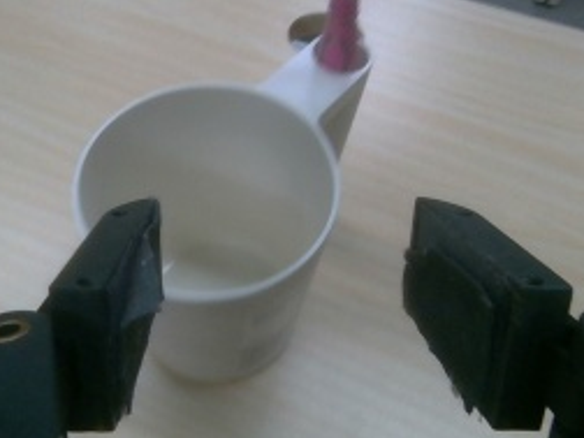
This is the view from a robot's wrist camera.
### I'd like the distance from the camera to the toothbrush at (344, 3). Report lengths in cm.
around 14.9 cm

### The cup at (207, 225) to the toothbrush at (344, 3), how far (cm)?
around 11.3 cm

### Find the depth of the cup at (207, 225). Report lengths in cm.
around 22.3 cm

### Looking at this photo, would you say the point at (575, 258) is nearer to the camera than the point at (520, 355)? Reply YES or NO.
NO

### depth from camera for the point at (137, 142)
Report lengths in cm.
around 16.3 cm

### How far does the camera sit from the point at (84, 121) (cm)?
around 27.6 cm

### does the point at (390, 17) exceed 15 cm in distance from the camera
Reply YES or NO.
YES

